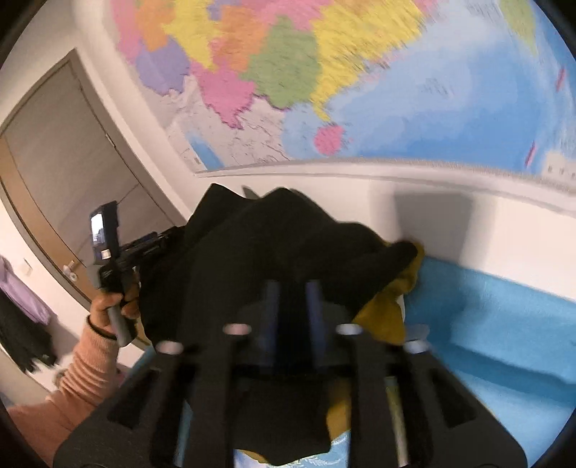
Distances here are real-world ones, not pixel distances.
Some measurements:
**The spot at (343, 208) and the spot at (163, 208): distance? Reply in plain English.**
The 3D distance between the spot at (343, 208) and the spot at (163, 208) comes to 49.3 in.

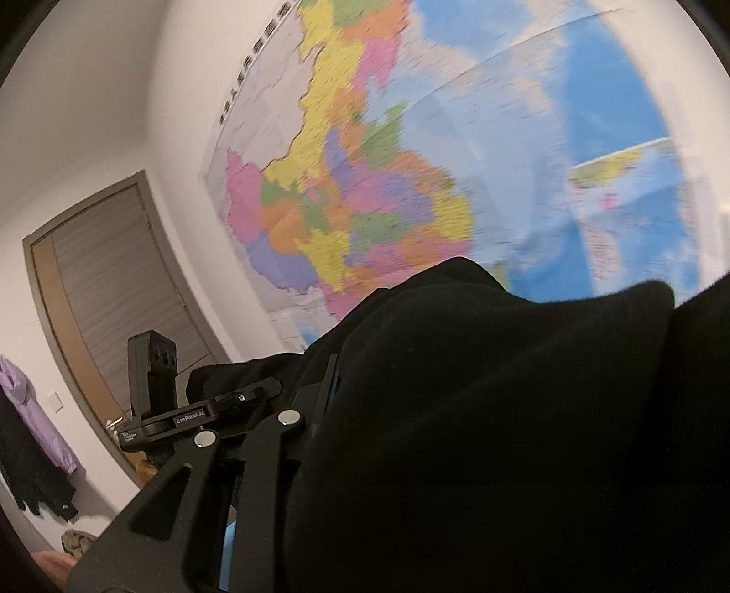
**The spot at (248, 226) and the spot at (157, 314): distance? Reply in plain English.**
The 3D distance between the spot at (248, 226) and the spot at (157, 314) comes to 40.0 in.

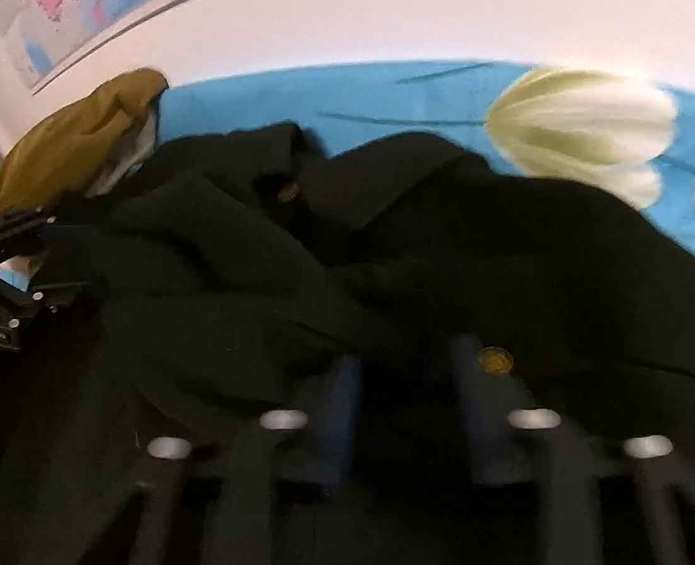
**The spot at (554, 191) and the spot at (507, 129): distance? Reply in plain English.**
The 3D distance between the spot at (554, 191) and the spot at (507, 129) comes to 3.3 in.

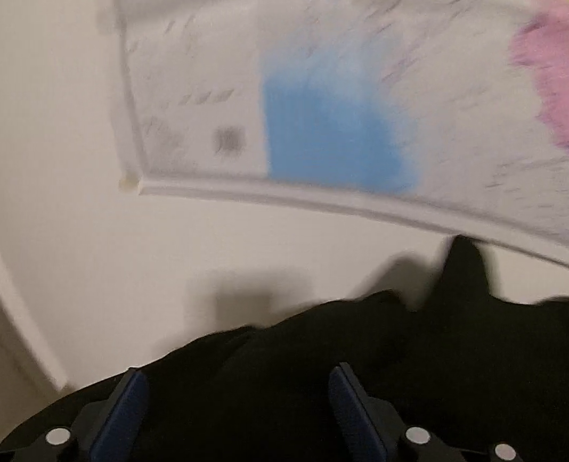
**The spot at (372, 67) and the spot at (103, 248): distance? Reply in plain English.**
The 3D distance between the spot at (372, 67) and the spot at (103, 248) comes to 15.6 in.

